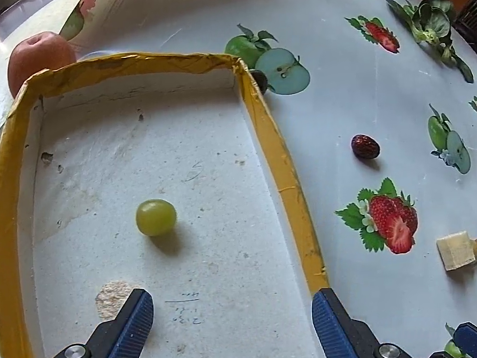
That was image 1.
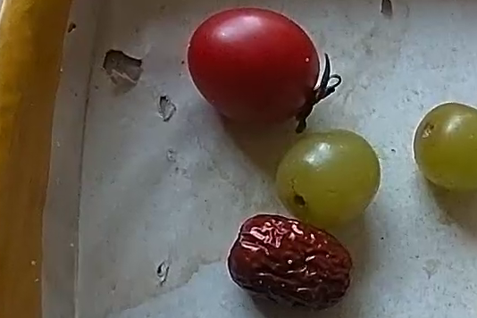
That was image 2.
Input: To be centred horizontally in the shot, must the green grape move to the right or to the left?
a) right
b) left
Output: b)
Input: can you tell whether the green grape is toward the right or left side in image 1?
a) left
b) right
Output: a)
